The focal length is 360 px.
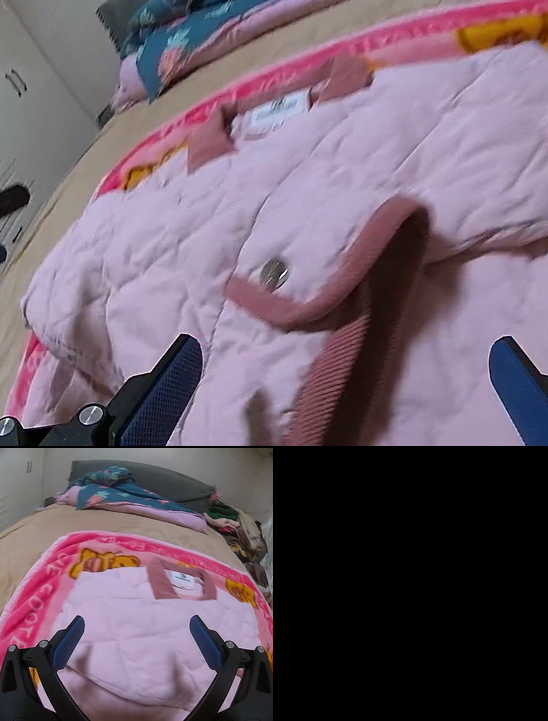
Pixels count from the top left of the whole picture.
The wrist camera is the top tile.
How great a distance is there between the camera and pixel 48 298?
0.255 meters

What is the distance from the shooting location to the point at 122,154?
0.921 m

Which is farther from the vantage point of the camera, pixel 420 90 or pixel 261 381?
pixel 420 90

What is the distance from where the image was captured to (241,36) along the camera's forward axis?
1060mm

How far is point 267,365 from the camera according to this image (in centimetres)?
14.3

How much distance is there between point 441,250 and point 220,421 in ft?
0.422

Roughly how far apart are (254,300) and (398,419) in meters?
0.085

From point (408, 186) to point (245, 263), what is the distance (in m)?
0.098

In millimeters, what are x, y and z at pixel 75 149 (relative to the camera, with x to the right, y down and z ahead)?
(-1573, -572, 2427)

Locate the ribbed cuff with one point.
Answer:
(348, 383)

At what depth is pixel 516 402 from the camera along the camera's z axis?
0.234 ft

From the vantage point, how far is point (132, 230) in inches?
10.52

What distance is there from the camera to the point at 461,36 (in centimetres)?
35.5

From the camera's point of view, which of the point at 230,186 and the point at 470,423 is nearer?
the point at 470,423

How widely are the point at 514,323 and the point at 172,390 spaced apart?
0.136 m

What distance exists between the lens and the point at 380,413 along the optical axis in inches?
5.08

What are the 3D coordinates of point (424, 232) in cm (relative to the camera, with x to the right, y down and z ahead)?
(6.4, 0.4, 14.3)

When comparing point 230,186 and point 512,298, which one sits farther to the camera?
point 230,186
